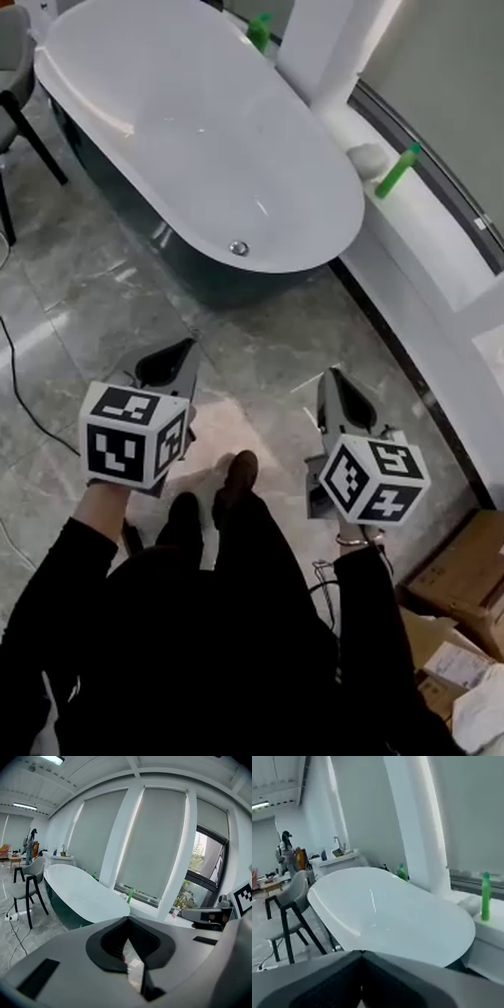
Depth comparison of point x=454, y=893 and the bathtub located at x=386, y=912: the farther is the bathtub located at x=386, y=912.
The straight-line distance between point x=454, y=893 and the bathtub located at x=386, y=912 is 0.56 meters.
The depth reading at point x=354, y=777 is 1.75 meters.
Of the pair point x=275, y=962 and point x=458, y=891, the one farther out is point x=275, y=962.
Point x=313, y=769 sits 2.49 meters from the camera.
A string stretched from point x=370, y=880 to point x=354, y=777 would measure 1.25 meters.
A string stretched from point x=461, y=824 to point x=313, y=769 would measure 2.81 meters.
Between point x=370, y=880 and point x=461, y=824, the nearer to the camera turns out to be point x=461, y=824.
